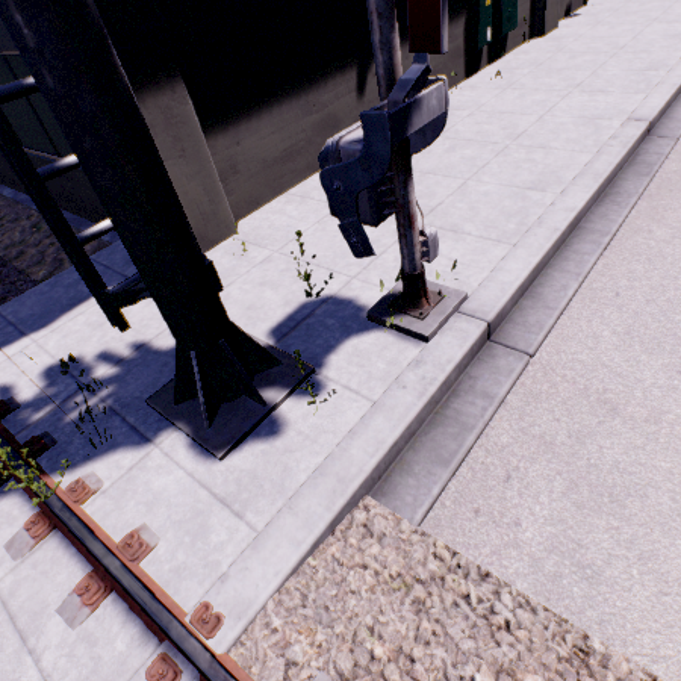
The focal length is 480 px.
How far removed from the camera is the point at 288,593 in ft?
9.82

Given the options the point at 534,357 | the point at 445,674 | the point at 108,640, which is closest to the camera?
the point at 445,674

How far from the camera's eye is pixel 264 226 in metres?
6.46

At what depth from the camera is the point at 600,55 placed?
370 inches

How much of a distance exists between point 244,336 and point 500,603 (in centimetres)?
255

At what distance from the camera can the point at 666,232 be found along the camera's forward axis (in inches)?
202

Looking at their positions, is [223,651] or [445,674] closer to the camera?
[445,674]

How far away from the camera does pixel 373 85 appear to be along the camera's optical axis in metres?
7.75

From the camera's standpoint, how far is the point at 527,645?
2.66 meters

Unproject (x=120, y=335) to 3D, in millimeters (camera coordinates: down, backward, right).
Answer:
(-80, -5211, -2310)

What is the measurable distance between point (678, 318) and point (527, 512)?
2.42 m

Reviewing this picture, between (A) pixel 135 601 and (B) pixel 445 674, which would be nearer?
(B) pixel 445 674

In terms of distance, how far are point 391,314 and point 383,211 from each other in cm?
94

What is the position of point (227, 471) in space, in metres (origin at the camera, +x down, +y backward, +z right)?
(0.94, -3.67, -0.82)

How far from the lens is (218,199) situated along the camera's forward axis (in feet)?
19.9

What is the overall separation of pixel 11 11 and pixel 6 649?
347 centimetres

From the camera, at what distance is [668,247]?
16.3ft

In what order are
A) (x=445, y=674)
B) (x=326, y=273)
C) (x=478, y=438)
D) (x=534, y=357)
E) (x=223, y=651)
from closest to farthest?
(x=445, y=674) → (x=223, y=651) → (x=478, y=438) → (x=534, y=357) → (x=326, y=273)

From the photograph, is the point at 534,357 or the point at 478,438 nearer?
the point at 478,438

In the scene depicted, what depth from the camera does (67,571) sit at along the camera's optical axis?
132 inches

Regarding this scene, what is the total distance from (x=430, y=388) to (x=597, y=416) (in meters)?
1.27

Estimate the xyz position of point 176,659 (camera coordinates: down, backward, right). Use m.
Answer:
(1.71, -2.81, -0.88)

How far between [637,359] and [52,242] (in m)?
8.11
